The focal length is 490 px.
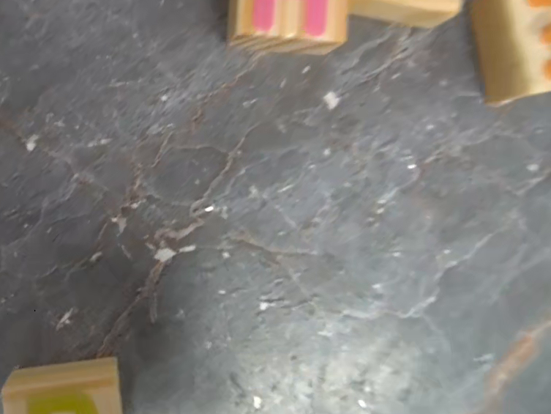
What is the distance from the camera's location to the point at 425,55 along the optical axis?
6.31 inches

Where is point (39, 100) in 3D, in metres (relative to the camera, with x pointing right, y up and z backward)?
(-0.065, 0.028, -0.124)

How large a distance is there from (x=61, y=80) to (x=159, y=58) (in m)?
0.029

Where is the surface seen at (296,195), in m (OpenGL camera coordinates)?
(0.004, 0.004, -0.149)

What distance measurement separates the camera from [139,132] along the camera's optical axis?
13.4 cm

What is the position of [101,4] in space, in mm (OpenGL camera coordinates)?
(-49, 54, -129)

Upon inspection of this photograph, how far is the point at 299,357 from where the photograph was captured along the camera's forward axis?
15.1 cm

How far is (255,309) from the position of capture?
0.481 ft

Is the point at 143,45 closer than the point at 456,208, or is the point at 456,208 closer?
the point at 143,45

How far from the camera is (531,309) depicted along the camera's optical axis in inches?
6.82

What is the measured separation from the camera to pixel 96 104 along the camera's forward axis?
13.0 centimetres

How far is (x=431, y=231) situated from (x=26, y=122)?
0.395 feet

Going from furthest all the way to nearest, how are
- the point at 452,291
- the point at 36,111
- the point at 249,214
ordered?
1. the point at 452,291
2. the point at 249,214
3. the point at 36,111

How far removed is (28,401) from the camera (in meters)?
0.115

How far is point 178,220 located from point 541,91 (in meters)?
0.101

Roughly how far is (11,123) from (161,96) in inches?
1.71

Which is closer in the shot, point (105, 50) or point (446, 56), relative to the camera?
point (105, 50)

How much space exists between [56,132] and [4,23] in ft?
0.107

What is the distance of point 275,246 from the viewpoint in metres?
0.148

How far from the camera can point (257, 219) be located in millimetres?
146

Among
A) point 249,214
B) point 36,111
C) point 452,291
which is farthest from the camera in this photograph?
point 452,291

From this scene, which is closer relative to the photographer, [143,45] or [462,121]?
[143,45]

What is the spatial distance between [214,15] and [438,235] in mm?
88
